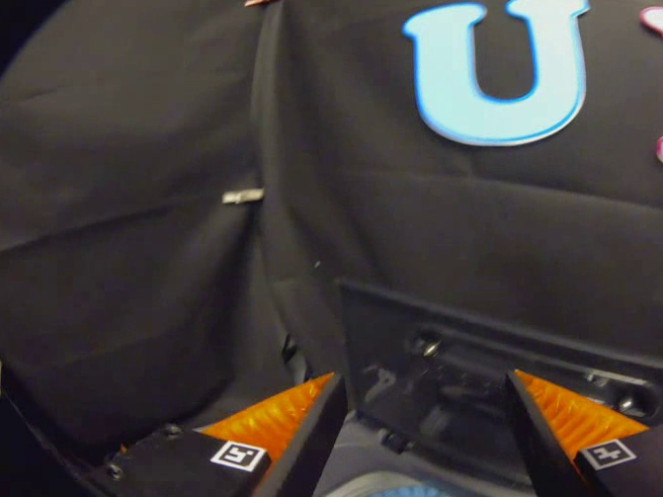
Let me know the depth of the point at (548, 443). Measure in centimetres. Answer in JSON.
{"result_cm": 6.8}
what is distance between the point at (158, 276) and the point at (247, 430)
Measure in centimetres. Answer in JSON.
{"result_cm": 75.8}
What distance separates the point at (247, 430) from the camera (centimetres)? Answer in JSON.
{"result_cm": 9.9}
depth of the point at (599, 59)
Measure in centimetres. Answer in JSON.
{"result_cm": 25.5}
